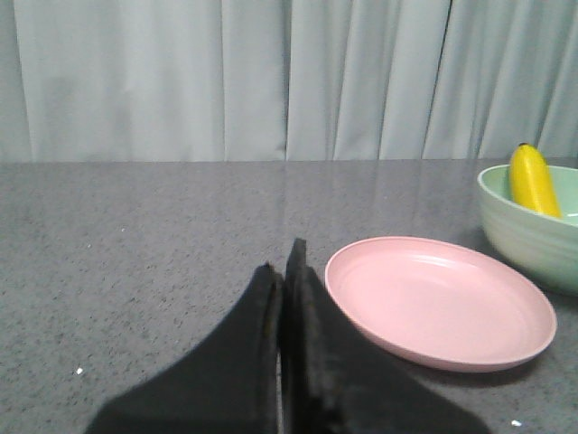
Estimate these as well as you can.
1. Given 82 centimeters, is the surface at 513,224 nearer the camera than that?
Yes.
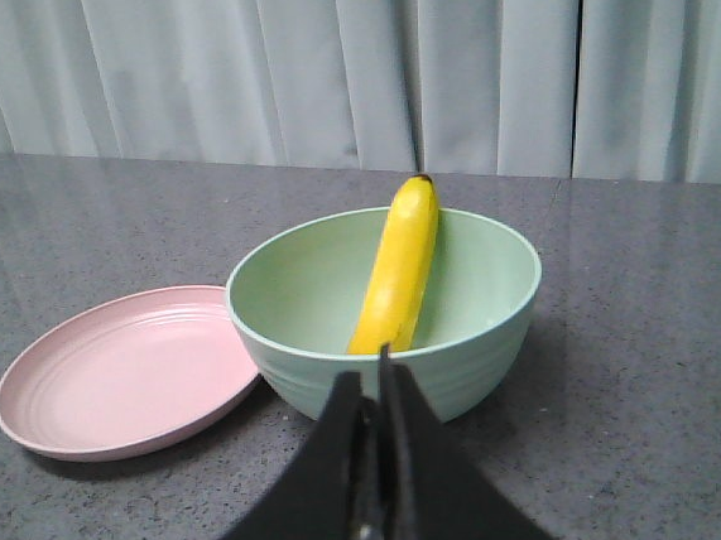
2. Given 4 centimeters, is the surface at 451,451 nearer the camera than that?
No.
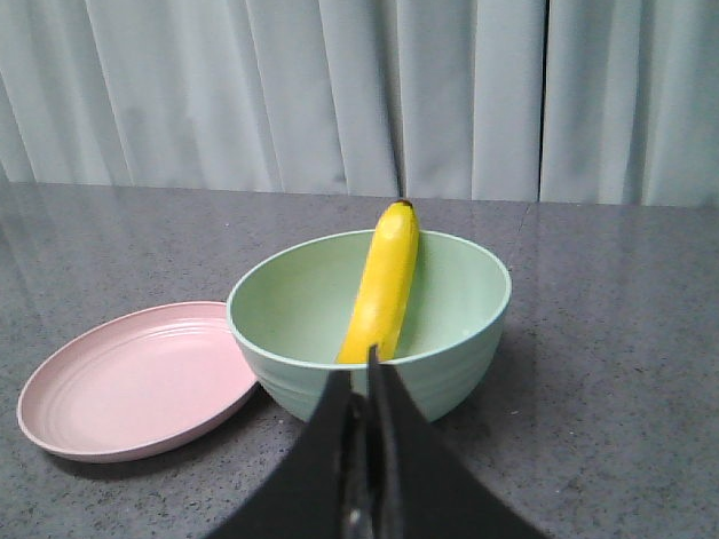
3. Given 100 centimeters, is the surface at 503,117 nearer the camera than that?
Yes.
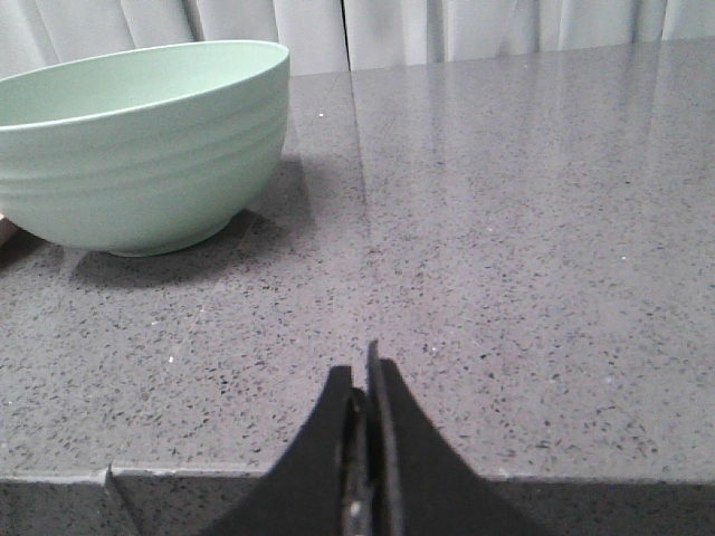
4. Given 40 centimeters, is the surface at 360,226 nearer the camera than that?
Yes.
